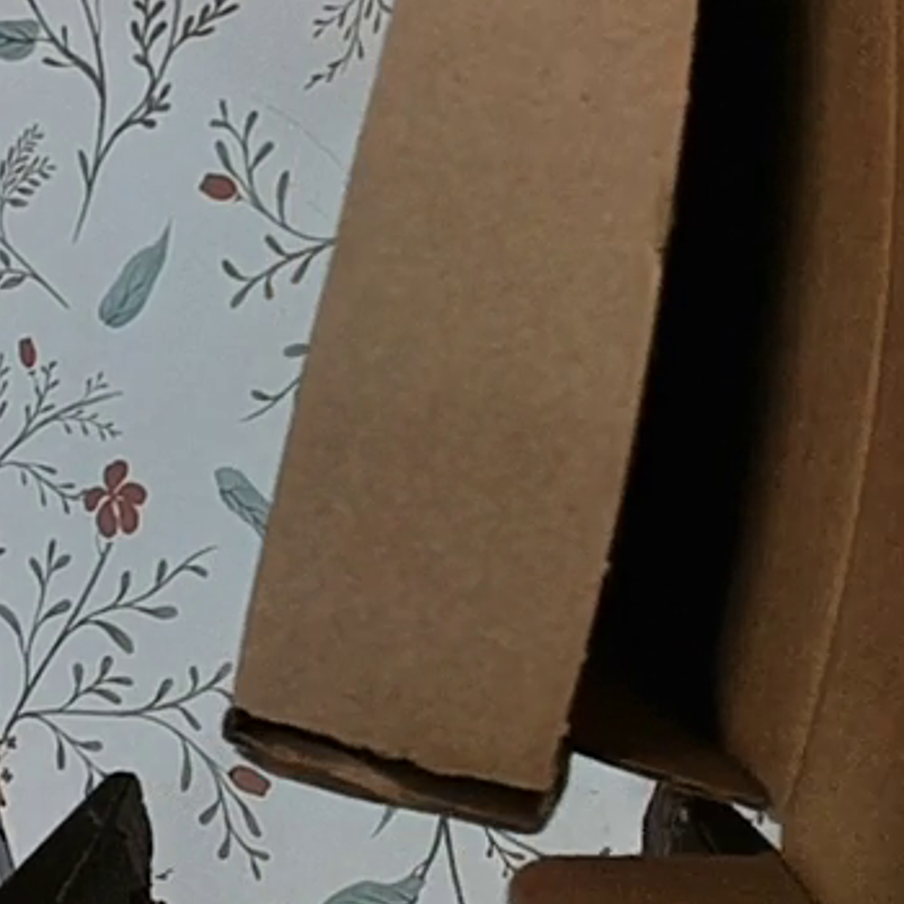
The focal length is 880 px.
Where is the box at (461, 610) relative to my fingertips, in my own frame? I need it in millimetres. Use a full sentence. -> The fingertips will meet the box after a gripper-frame move of 5 mm to the right, 39 mm up and 7 mm back.
